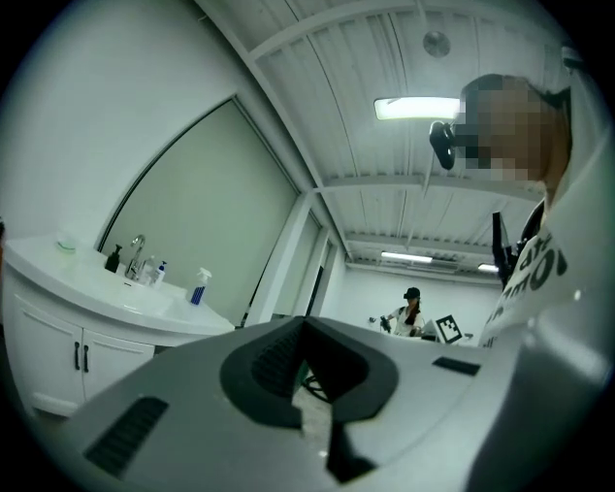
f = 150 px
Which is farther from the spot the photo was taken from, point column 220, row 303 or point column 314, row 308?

point column 314, row 308

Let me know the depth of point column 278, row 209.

1.94 m

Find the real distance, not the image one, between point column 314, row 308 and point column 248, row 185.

2.82 m

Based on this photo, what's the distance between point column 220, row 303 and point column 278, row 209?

1.35 m

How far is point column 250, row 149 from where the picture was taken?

1.38 m

